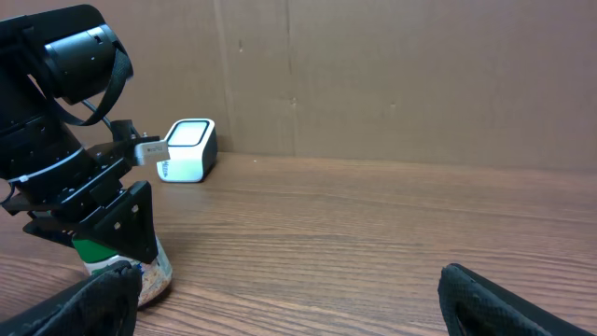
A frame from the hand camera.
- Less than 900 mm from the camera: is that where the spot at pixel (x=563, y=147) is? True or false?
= True
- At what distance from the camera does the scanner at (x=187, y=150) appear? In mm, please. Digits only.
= 550
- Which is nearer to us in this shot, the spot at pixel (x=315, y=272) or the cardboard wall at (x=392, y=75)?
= spot at pixel (x=315, y=272)
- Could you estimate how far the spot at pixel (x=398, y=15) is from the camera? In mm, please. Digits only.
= 503
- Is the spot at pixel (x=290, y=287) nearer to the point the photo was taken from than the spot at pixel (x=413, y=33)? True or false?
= True
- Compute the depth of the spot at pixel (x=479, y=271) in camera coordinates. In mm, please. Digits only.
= 337
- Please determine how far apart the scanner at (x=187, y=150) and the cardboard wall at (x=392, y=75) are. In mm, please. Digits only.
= 395
